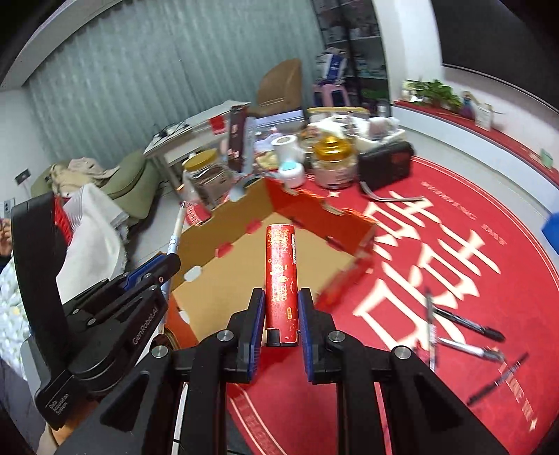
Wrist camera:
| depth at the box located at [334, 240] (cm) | 35.6 |
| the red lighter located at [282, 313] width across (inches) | 0.7 |
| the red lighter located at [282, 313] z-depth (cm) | 11.0 |
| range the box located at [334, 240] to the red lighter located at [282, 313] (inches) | 10.4 |
